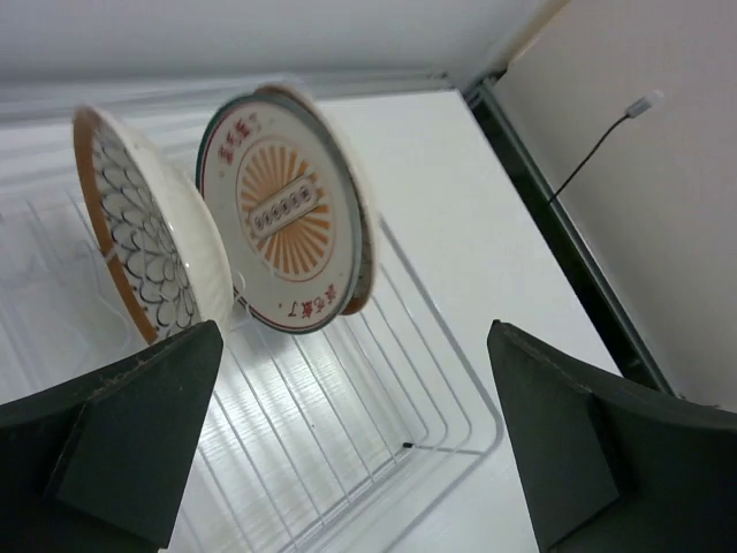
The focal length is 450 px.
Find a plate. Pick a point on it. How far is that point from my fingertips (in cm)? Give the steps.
Where the fingertips would meet: pixel (352, 333), depth ≈ 14.9 cm
Plate: pixel (274, 184), depth ≈ 38.3 cm
Ahead = object depth - fingertip depth = 38.3 - 14.9 = 23.4 cm
Right of the fingertips ≈ -7.7 cm
Down from the fingertips ≈ -9.7 cm
Total distance = sqrt(ahead^2 + right^2 + down^2) = sqrt(23.4^2 + (-7.7)^2 + (-9.7)^2) = 26.5 cm
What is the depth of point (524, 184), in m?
0.981
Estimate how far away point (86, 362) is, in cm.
36.9
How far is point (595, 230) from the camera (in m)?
0.906
